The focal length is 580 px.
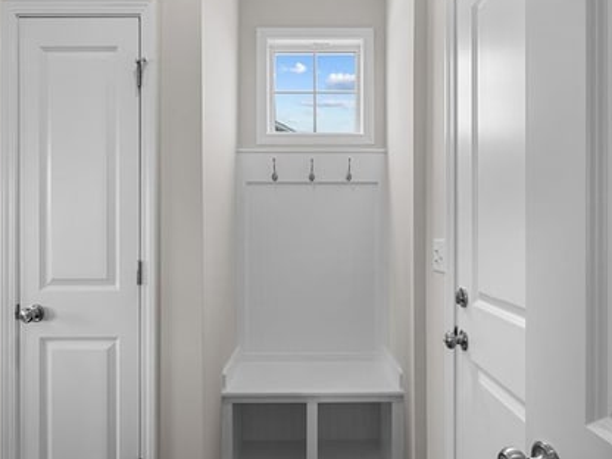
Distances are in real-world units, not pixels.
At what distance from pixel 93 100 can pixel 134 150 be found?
25 centimetres

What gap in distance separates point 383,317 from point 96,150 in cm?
186

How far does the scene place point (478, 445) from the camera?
1.66m

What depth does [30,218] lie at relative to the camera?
2.25 metres

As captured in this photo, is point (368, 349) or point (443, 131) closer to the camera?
point (443, 131)

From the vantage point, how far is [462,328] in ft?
5.94

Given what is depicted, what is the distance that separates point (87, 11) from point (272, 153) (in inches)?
53.8

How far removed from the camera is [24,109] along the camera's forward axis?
2239mm

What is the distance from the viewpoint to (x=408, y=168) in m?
2.54

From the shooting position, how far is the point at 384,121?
3375mm

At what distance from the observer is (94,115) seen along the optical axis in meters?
2.23

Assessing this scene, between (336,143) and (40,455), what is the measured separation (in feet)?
7.05

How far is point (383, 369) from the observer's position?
3.13 meters

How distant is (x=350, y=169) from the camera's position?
335cm

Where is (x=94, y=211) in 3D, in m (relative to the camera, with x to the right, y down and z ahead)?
(-0.81, -0.07, 2.24)

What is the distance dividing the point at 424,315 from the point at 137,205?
1.23m

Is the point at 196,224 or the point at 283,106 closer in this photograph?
the point at 196,224

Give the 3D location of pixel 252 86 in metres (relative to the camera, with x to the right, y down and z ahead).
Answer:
(-0.31, -0.84, 3.40)

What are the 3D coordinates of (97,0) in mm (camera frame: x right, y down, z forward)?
(-795, -875, 2218)

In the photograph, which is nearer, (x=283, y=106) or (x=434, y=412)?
(x=434, y=412)

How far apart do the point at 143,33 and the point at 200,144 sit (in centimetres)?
48
